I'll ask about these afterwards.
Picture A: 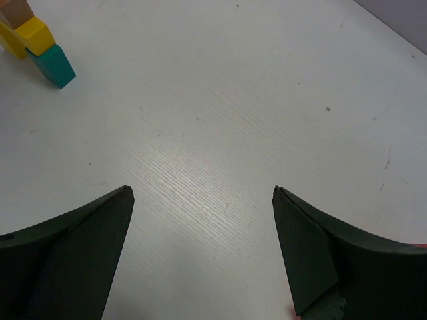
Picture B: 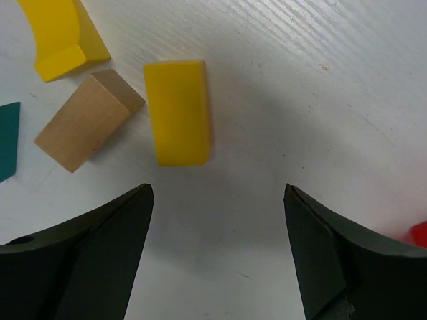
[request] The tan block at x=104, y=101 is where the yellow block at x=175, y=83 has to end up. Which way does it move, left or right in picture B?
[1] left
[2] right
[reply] [1] left
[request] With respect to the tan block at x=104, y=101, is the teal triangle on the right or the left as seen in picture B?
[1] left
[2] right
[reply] [1] left
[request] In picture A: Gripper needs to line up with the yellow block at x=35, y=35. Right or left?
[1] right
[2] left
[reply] [2] left
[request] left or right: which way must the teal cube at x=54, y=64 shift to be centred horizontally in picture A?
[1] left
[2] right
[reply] [2] right
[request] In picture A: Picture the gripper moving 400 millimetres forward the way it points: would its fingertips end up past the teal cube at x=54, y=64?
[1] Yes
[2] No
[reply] [1] Yes
